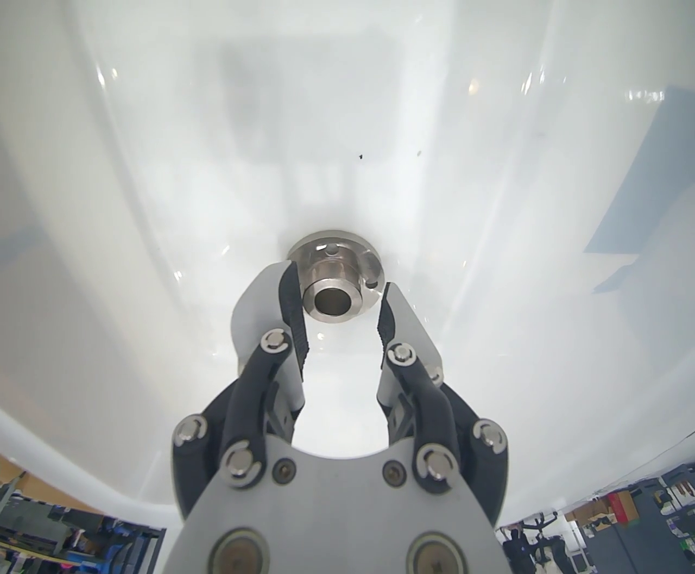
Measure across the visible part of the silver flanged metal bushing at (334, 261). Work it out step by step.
Actual span ≈ 4.6 cm
Endpoints: (325, 231), (353, 318)
Span in the image = √((353 − 325)² + (318 − 231)²) = 91 px
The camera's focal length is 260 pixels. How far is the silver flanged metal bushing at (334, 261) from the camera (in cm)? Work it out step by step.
Distance = focal length × actual span ÷ span in the image = 260 × 4.6 ÷ 91 = 13.1 cm
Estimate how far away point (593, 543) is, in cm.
318.0
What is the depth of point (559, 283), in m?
0.156
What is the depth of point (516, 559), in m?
3.402
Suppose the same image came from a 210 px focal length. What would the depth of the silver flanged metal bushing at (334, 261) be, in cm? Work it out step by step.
Distance = focal length × actual span ÷ span in the image = 210 × 4.6 ÷ 91 = 10.6 cm
